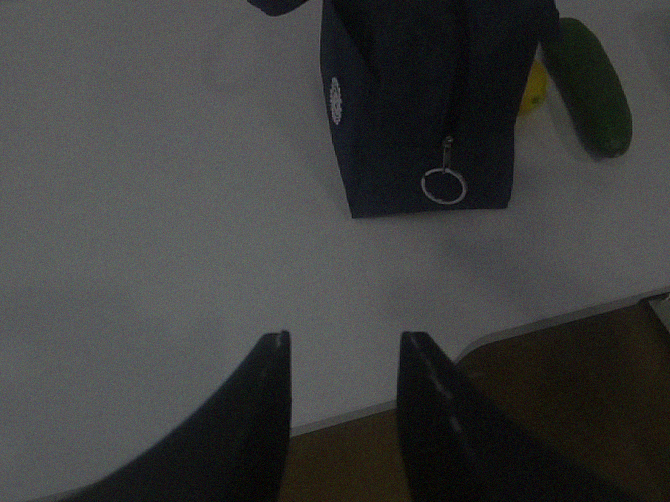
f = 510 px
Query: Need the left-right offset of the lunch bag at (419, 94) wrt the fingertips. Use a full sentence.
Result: The TCP must translate sideways to align with the lunch bag at (419, 94), by 46 mm to the right.
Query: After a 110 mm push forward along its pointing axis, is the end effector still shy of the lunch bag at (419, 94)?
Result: yes
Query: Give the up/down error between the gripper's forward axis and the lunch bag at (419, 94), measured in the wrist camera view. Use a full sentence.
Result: From the hand camera's perspective, the lunch bag at (419, 94) is offset from the gripper centerline by 40 mm up.
